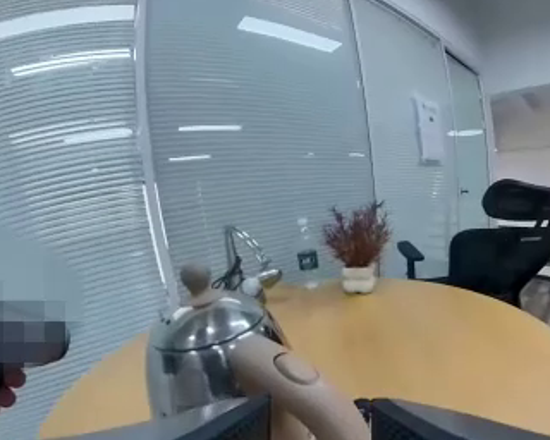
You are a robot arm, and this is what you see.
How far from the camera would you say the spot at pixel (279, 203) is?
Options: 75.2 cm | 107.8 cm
107.8 cm

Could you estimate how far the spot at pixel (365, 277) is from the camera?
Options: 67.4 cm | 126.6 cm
67.4 cm

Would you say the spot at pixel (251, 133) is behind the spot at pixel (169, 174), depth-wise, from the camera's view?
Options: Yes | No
Yes

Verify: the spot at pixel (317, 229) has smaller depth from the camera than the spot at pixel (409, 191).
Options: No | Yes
Yes

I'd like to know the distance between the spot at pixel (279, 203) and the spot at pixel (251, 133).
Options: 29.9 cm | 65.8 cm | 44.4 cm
29.9 cm

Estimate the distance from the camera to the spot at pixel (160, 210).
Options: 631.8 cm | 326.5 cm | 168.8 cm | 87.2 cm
87.2 cm

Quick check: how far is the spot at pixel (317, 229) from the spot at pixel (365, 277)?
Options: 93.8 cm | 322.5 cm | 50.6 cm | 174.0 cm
50.6 cm

